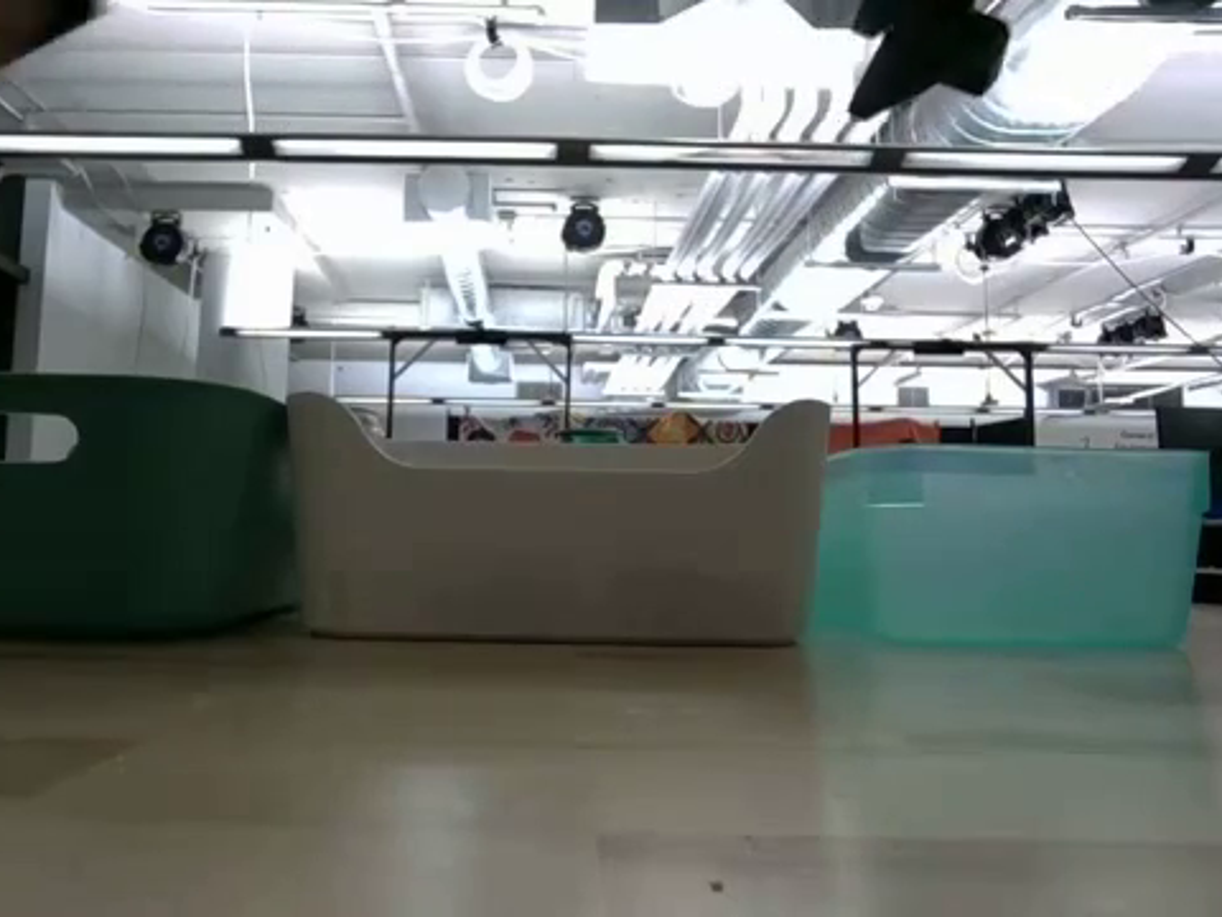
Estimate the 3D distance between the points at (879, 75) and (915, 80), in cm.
1.6
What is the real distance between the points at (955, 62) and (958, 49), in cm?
0.7
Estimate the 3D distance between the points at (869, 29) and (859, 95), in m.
0.052
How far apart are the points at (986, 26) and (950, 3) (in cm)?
2.3
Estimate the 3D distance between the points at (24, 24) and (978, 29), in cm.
40.0
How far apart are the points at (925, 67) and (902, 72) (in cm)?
1.0
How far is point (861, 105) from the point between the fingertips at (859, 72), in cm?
2.4
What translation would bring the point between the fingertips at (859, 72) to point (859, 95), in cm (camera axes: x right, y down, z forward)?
0.9, 0.0, 2.3
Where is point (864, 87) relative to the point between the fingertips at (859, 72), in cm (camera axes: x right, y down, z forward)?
1.1, -0.4, 2.3
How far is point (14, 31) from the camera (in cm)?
29.0
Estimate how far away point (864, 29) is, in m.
0.340
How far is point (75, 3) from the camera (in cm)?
29.5
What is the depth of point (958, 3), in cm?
39.7
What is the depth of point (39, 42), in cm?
29.6
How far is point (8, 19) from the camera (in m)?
0.292
